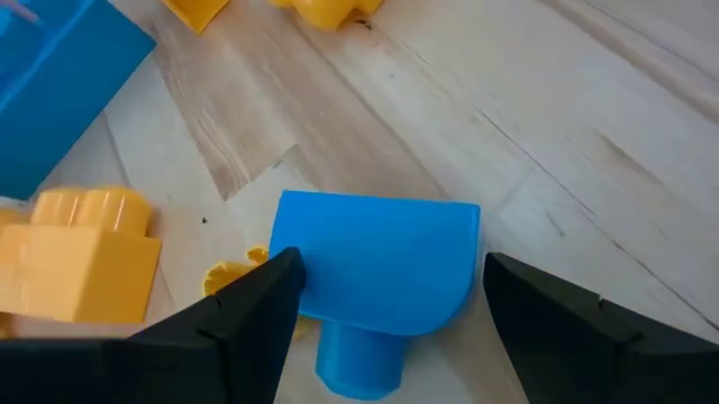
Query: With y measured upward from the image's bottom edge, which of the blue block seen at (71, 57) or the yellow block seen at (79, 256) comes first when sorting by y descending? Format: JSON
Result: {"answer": "the blue block"}
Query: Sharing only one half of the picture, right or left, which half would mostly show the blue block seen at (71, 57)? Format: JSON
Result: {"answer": "left"}
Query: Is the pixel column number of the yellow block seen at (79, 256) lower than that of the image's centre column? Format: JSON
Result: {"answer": "yes"}
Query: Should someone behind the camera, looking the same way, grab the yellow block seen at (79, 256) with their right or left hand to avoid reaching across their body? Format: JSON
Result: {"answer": "left"}
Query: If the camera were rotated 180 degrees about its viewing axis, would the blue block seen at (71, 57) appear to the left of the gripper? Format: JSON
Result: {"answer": "no"}
